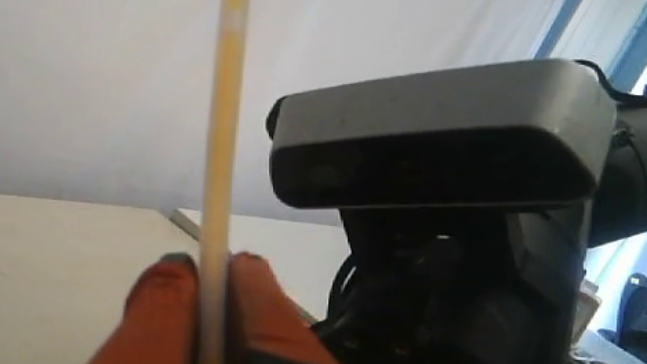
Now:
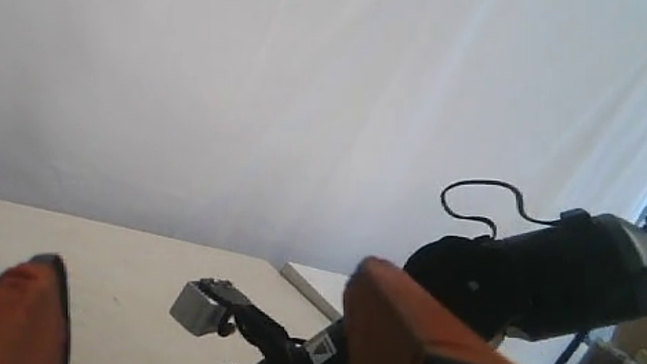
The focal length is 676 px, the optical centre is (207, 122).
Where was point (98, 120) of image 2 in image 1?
out of view
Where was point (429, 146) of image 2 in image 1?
[304, 83]
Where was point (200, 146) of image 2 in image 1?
[77, 104]
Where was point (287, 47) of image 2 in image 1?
out of view
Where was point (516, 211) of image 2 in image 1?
hidden
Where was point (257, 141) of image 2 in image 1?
[135, 94]
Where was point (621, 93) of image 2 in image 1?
[473, 17]
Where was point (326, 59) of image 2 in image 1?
[196, 6]
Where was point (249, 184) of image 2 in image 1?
[131, 137]
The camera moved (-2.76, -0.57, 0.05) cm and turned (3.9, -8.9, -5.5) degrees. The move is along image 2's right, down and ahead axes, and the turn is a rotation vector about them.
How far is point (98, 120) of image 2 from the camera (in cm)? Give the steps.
Match in image 1: out of view, so can't triangulate
Depth by eye ≈ 99.5 cm
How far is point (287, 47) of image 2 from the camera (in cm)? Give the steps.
Match in image 1: out of view, so can't triangulate
Depth by eye ≈ 112.9 cm
